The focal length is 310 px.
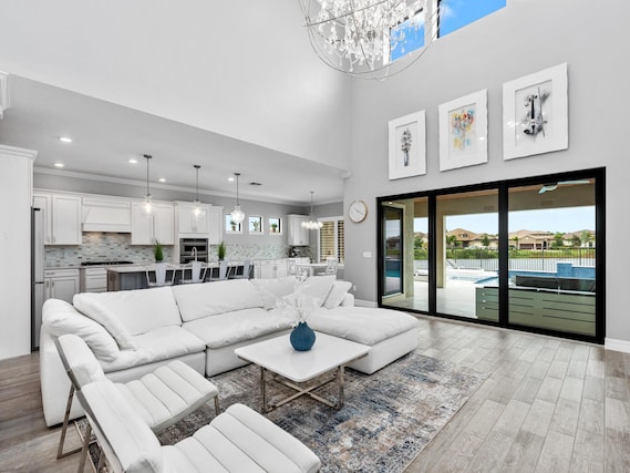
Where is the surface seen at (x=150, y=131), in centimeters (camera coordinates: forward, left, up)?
(422, 214, 138)

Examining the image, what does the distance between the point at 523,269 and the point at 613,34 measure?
10.1ft

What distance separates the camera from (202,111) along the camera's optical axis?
161 inches

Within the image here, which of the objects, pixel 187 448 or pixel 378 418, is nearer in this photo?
pixel 187 448

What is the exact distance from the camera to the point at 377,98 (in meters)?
6.02

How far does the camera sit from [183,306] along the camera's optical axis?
144 inches

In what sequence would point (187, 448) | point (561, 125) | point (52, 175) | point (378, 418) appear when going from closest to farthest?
point (187, 448)
point (378, 418)
point (561, 125)
point (52, 175)

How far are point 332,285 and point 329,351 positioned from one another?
196 cm

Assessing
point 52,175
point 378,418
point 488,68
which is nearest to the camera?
point 378,418

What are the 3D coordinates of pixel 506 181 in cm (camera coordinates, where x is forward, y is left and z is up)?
(450, -284, 82)

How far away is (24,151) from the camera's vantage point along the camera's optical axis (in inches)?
152

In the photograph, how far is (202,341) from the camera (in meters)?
3.02

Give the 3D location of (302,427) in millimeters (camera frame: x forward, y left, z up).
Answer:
(2217, 78, -1342)

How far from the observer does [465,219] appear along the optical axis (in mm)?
5040

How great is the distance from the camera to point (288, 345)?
9.00 ft

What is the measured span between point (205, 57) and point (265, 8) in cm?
139

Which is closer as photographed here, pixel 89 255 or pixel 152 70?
pixel 152 70

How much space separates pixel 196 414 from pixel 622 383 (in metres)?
3.69

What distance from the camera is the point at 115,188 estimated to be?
7.24 m

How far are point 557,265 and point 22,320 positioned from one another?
676 cm

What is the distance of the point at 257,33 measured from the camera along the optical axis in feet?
15.1

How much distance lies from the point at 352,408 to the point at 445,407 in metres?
0.73

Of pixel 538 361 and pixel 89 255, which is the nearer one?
pixel 538 361
